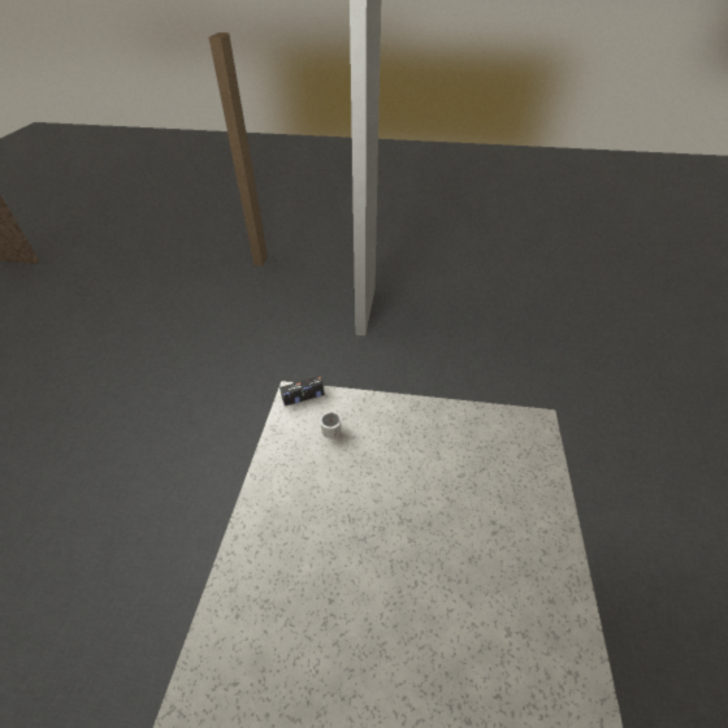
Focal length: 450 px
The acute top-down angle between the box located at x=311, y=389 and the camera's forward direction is 69 degrees.
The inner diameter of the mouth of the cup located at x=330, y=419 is 0.05 metres.
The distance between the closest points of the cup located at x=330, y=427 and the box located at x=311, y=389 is 0.10 metres.
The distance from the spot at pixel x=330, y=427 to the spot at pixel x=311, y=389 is 0.15 metres.
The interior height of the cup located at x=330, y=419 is 0.04 metres.
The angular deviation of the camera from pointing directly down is 45 degrees.
